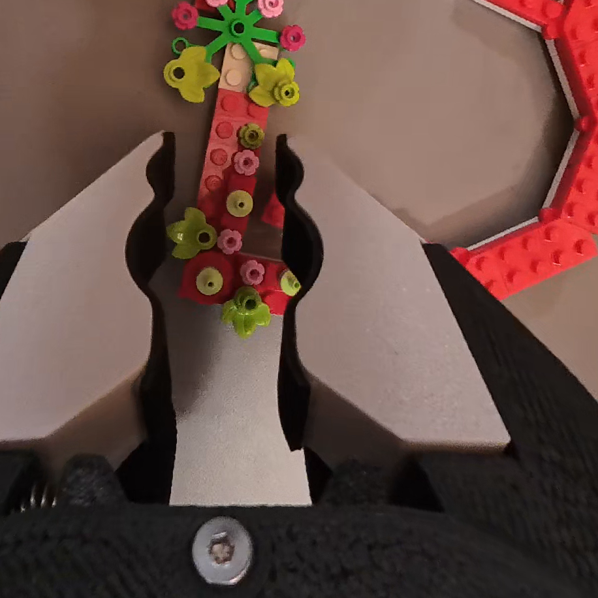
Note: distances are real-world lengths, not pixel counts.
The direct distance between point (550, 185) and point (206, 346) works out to 128 mm.
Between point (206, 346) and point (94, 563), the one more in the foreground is point (94, 563).
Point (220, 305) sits 170 mm from the camera.
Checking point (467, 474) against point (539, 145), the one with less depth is point (467, 474).
